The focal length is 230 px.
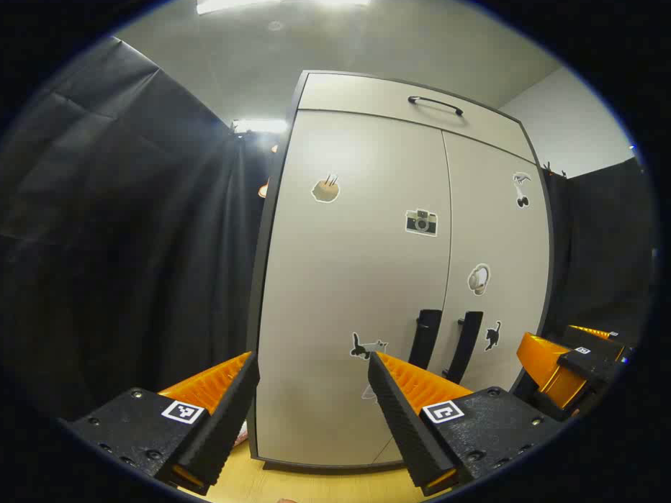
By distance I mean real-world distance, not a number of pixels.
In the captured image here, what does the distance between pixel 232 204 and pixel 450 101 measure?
3.043 feet

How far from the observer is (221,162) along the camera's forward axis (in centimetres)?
85.7

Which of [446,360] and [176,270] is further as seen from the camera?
[176,270]

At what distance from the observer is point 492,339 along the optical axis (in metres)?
0.285

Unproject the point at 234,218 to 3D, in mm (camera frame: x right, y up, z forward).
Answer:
(-439, 167, 927)

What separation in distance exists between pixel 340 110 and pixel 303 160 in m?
0.130

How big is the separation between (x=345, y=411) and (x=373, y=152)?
1.414ft

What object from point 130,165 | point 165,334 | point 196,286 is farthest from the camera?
point 196,286

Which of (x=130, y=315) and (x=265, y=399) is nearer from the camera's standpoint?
(x=265, y=399)

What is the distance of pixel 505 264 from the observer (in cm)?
29.7

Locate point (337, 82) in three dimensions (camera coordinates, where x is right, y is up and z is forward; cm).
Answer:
(1.4, 36.2, 32.4)

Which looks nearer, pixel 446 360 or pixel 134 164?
pixel 446 360

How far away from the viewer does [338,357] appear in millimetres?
269

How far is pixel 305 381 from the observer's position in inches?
10.44

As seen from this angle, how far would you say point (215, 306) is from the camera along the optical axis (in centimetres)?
84.8

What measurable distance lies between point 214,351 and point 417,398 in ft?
3.359

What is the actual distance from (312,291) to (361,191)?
15.9cm

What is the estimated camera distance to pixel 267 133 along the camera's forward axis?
3.192ft

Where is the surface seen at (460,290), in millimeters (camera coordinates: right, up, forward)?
(177, -61, 287)

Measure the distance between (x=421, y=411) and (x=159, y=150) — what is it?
816 millimetres

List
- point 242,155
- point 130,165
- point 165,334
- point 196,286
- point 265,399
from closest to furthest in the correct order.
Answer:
1. point 265,399
2. point 130,165
3. point 165,334
4. point 196,286
5. point 242,155

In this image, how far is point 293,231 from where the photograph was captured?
28.2cm

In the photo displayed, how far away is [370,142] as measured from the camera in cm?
30.1
